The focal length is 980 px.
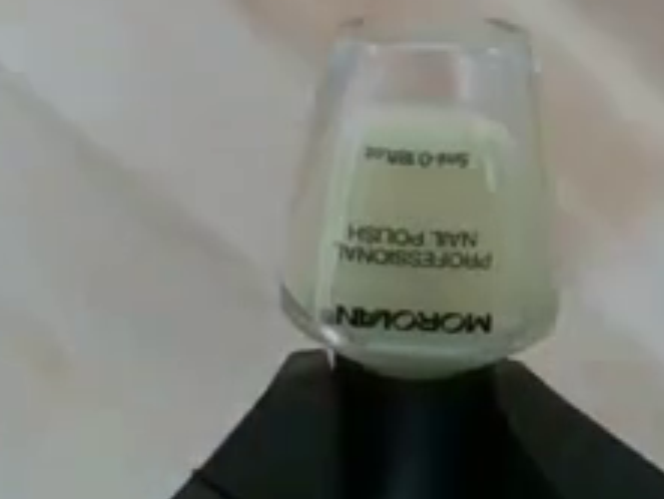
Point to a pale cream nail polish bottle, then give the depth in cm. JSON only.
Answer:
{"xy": [422, 211], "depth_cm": 8.5}

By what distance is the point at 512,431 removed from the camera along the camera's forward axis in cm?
8.6

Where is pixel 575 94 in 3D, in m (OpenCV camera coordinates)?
(0.053, -0.034, 0.212)

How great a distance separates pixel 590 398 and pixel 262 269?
83 millimetres

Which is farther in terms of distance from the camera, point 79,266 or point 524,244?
point 79,266

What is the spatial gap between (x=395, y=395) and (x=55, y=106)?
14.5 cm

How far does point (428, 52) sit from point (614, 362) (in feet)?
0.525

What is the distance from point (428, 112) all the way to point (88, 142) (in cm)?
14.3

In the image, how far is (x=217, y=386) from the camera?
23.0 cm

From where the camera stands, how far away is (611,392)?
23.0cm

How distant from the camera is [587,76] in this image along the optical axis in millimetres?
211

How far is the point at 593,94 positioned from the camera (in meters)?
0.212

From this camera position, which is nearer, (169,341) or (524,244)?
(524,244)

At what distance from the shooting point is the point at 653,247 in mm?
221

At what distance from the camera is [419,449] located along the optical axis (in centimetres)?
9.1

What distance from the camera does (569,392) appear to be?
23.1 cm

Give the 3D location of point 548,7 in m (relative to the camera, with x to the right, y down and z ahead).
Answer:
(0.046, -0.052, 0.207)

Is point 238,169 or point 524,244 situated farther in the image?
point 238,169
